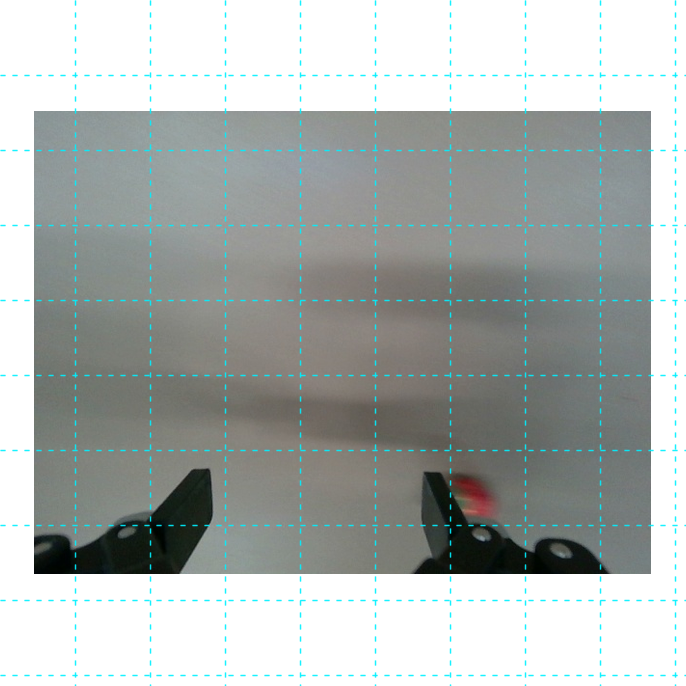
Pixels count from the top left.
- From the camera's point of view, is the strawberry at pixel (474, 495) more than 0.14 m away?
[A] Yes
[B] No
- A
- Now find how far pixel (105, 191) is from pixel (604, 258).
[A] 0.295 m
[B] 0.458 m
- A
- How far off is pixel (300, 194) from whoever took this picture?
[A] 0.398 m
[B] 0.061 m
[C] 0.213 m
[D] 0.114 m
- C
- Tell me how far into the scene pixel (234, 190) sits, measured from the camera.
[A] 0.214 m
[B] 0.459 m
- A
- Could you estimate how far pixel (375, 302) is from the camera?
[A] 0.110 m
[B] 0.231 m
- B
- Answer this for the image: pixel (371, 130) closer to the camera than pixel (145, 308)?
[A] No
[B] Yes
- B
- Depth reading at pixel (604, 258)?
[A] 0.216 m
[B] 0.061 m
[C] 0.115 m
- A
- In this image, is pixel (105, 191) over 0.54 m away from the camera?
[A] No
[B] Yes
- A
